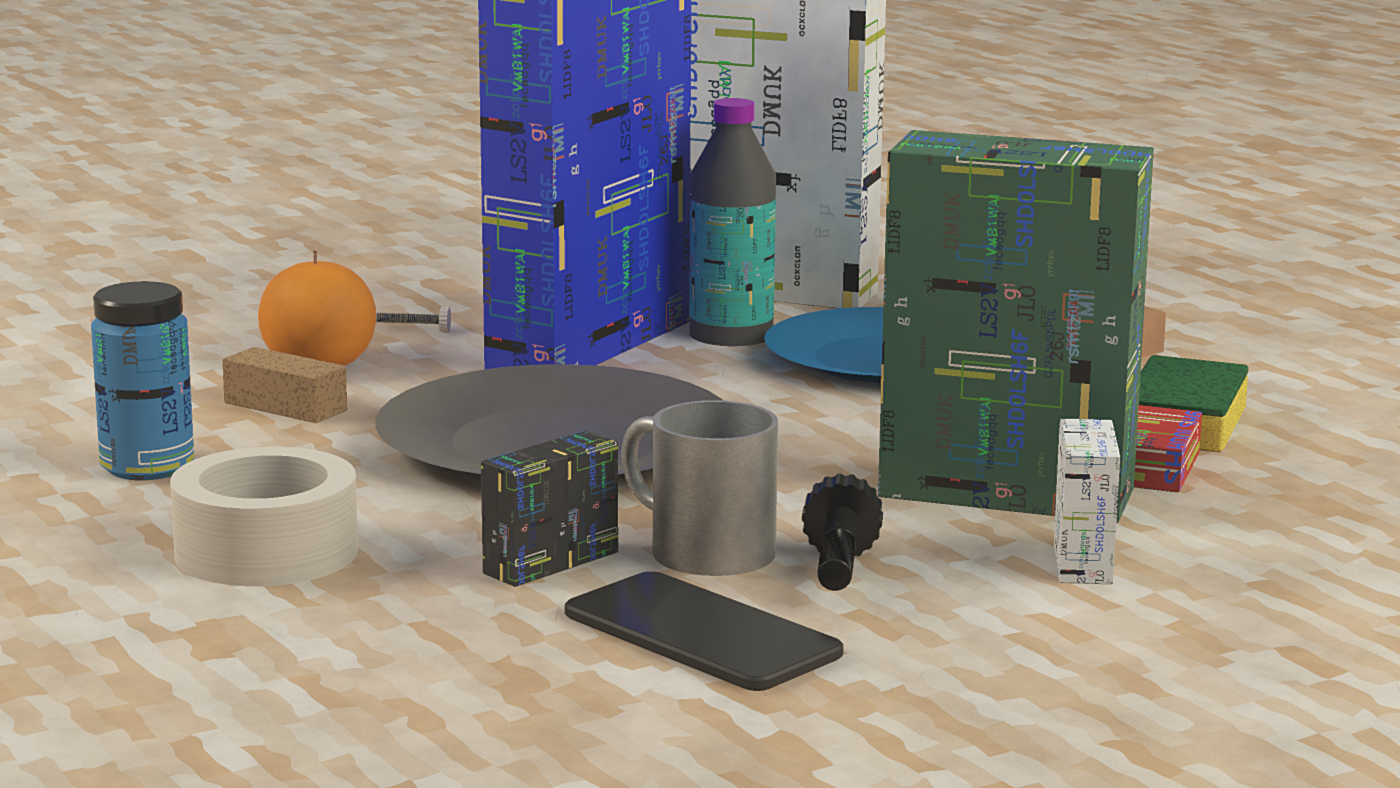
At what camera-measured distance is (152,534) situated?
5.540ft

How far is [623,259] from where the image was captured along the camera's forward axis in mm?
2027

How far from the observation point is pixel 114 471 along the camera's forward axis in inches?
69.93

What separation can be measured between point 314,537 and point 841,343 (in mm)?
569

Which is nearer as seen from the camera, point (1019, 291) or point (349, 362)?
point (1019, 291)

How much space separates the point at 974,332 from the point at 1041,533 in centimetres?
13.0

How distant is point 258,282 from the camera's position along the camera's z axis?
2223 millimetres

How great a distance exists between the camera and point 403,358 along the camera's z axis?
2.033m

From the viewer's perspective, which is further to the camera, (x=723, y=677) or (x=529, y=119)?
(x=529, y=119)

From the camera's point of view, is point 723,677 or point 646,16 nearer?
point 723,677

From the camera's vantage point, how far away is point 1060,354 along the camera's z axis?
1698 millimetres

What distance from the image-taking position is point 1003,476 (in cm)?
173.2

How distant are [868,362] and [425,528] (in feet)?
1.450

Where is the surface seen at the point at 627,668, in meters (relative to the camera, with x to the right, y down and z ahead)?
(-0.039, 0.148, 1.502)

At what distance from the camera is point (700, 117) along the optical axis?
215.7cm

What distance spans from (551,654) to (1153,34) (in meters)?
1.936

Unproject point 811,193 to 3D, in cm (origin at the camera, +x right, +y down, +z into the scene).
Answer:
(8.6, -15.4, 214.4)
